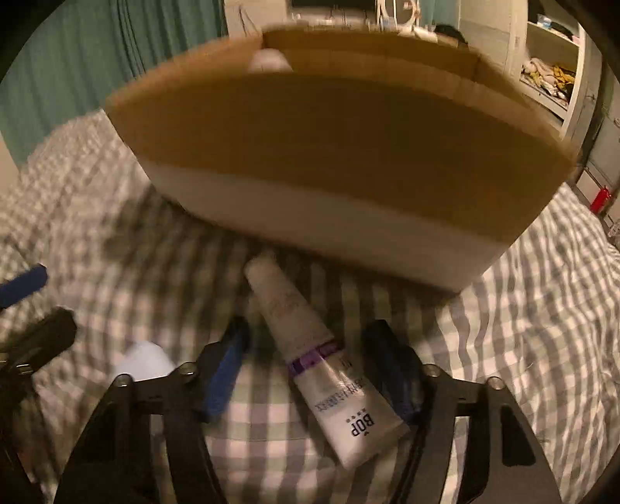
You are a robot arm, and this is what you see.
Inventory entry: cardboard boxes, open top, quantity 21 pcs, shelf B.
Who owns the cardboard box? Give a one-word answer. Unknown
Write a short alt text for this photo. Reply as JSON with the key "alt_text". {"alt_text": "A wrist-camera view of a gripper over a checked cloth, with a pale tube between its fingers and an open cardboard box behind."}
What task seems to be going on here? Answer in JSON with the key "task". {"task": "Apparently picking up an item from the checked cloth, perhaps to put it in the open box"}
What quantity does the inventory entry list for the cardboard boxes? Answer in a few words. 21 pcs
Between the point at (x=453, y=286) and the tube near (x=328, y=360), what's the distance? I need it in millimetres. Answer in a sentence. It comes to 68 mm.
